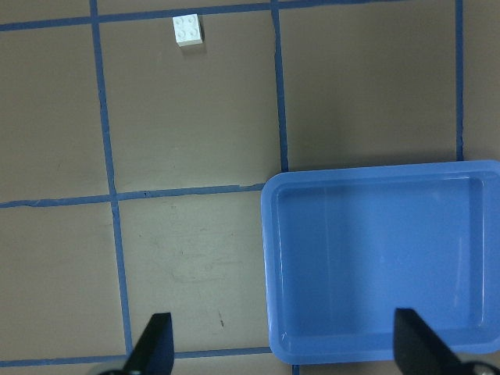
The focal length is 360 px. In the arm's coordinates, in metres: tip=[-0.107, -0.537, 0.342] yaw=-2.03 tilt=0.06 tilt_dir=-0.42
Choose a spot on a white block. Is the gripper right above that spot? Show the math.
White block: at (186, 25)
Spot straight below the gripper: (264, 219)
Gap right in the picture ≈ -0.095 m
Gap up in the picture ≈ 0.252 m
Picture right, in the arm's axes = (cos(yaw), sin(yaw)) = (cos(-2.03), sin(-2.03)) = (-0.443, -0.896)
Picture up, in the arm's axes = (-sin(yaw), cos(yaw)) = (0.896, -0.443)
Move = gap right × picture right + gap up × picture up = -0.095 × (-0.443, -0.896) + 0.252 × (0.896, -0.443) = (0.268, -0.027) m
Target = tip + move = (-0.107, -0.537) + (0.268, -0.027) = (0.161, -0.564) m
Length of the move = √(0.268² + (-0.027)²) = 0.269 m
Lined up (within 0.02 m)? 0.269 ≥ 0.02, so no
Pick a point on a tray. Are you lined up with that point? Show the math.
Tray: at (363, 242)
Spot straight below the gripper: (264, 219)
Gap right in the picture ≈ 0.139 m
Gap up in the picture ≈ -0.040 m
Picture right, in the arm's axes = (cos(yaw), sin(yaw)) = (cos(-2.03), sin(-2.03)) = (-0.443, -0.896)
Picture up, in the arm's axes = (-sin(yaw), cos(yaw)) = (0.896, -0.443)
Move = gap right × picture right + gap up × picture up = 0.139 × (-0.443, -0.896) + (-0.040) × (0.896, -0.443) = (-0.097, -0.107) m
Target = tip + move = (-0.107, -0.537) + (-0.097, -0.107) = (-0.204, -0.644) m
Length of the move = √((-0.097)² + (-0.107)²) = 0.144 m
Lined up (within 0.02 m)? 0.144 ≥ 0.02, so no
